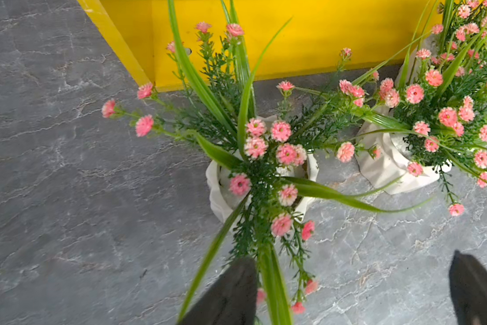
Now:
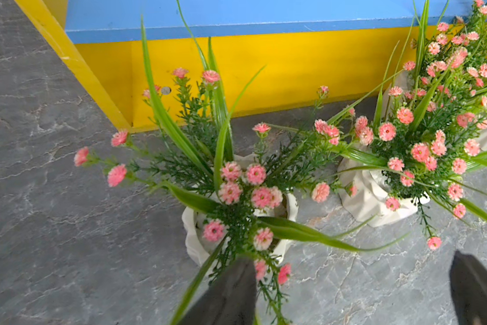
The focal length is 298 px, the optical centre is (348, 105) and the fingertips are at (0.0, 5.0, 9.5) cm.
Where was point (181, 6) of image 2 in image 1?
out of view
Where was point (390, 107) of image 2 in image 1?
[416, 71]
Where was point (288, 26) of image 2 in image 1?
out of view
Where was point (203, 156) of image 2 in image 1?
[227, 113]
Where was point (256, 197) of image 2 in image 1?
[281, 154]
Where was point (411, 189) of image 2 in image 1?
[434, 155]
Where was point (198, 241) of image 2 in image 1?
[221, 197]
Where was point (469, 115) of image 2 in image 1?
out of view
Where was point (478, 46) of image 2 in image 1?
out of view
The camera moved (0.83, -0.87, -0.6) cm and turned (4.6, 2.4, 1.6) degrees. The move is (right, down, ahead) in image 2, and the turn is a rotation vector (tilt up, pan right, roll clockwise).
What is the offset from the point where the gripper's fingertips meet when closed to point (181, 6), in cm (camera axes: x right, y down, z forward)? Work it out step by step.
Match in image 1: out of view, so can't triangulate
Depth ≈ 22.1 cm
Right of the camera ≈ -12.4 cm
Down from the camera ≈ -6.9 cm
Offset = (right, down, depth) − fingertips = (-12.4, -6.9, 22.1) − (0.0, 5.0, 9.5) = (-12.4, -11.9, 12.6) cm
Would the fingertips close on that exact spot? no
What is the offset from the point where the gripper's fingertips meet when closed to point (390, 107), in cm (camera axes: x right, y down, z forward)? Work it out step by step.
Match in image 1: (416, 71)
Lens distortion: small, but non-square pixels can throw off triangulation
Depth ≈ 22.8 cm
Right of the camera = (x − centre x) × depth / focal length = (390 − 348) × 22.8 / 298 = 3.2 cm
Down from the camera = (y − centre y) × depth / focal length = (107 − 105) × 22.8 / 298 = 0.2 cm
Offset = (right, down, depth) − fingertips = (3.2, 0.2, 22.8) − (0.0, 5.0, 9.5) = (3.2, -4.8, 13.3) cm
Would the fingertips close on that exact spot? no
